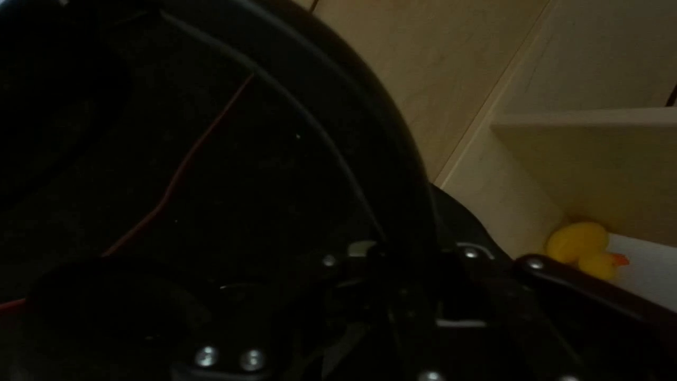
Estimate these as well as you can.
The camera is separated from the spot at (174, 53) by 30.0 cm.
The distance between the lens and the spot at (131, 48) is 28.7 cm.
The distance from the spot at (573, 89) to the spot at (174, 53) is 44.9 cm.
From the viewpoint of this photo, the spot at (363, 34) is 35.6 cm away.
